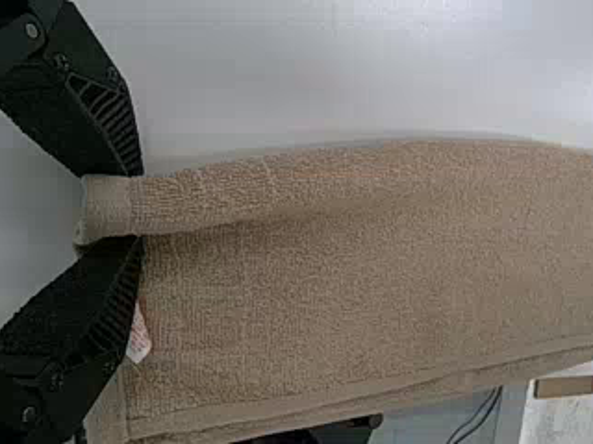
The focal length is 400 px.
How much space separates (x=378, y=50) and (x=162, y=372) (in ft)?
0.68

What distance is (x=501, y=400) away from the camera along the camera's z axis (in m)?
1.56

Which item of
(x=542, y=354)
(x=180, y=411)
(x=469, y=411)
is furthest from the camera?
(x=469, y=411)

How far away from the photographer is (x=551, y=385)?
1.54 meters

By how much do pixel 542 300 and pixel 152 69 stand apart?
1.019 ft

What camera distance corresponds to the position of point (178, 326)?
7.96 inches

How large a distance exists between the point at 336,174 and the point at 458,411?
157.1cm

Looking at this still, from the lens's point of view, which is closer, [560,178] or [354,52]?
[354,52]

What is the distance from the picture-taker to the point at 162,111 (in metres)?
0.18

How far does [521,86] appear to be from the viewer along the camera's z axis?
0.28m

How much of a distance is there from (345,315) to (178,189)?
4.90 inches

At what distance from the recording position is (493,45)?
26.5cm

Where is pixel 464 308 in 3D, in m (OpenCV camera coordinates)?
(0.113, 0.058, 0.269)

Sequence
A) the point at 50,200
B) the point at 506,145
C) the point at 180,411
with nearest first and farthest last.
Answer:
the point at 50,200
the point at 180,411
the point at 506,145

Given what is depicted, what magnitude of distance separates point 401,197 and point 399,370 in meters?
0.11

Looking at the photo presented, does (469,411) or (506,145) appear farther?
(469,411)

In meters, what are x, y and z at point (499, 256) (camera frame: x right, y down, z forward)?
(0.143, 0.024, 0.279)

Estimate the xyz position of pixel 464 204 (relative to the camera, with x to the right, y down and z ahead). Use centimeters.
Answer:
(11.1, -1.2, 26.2)

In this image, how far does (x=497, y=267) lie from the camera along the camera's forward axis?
10.97 inches

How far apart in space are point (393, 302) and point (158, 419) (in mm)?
148

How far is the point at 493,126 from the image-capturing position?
26.9 centimetres

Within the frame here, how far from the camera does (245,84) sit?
19.3 centimetres

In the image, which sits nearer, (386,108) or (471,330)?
(386,108)
